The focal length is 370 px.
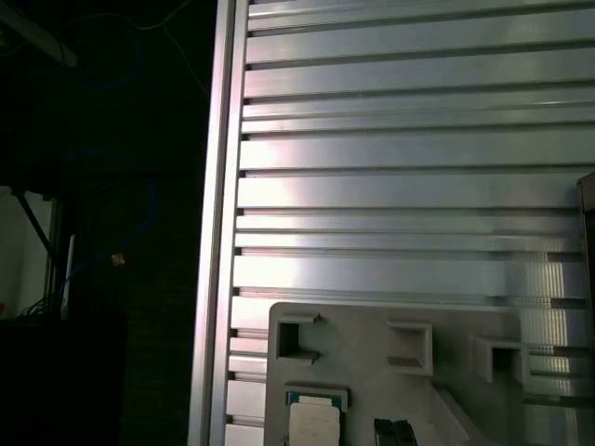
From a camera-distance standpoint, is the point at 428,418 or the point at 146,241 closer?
the point at 428,418

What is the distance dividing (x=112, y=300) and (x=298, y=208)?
1158 mm

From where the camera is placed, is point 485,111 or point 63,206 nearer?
point 485,111

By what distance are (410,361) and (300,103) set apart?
25.5 centimetres

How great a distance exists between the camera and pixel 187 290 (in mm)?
1258

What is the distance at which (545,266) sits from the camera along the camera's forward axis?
13.09 inches

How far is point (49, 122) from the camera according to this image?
1.34 m

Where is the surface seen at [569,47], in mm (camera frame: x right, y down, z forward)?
(252, -168, 338)

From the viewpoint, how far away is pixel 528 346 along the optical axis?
32.8 cm

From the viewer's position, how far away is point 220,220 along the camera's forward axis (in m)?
0.36

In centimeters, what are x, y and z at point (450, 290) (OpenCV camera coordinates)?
(14.1, 5.7, 33.8)

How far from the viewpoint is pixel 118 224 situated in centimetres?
128.3

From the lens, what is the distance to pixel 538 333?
32.9 cm

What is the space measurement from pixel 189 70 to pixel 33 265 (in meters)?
0.85

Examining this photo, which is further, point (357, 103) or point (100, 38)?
point (100, 38)

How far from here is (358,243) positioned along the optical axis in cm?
34.3

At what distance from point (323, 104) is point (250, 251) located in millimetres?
156

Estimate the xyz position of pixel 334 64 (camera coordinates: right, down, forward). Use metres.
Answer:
(0.035, -0.157, 0.350)

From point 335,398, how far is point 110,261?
3.856 ft

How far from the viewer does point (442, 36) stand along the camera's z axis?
34.5cm

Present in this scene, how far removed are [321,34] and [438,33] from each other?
0.11 metres
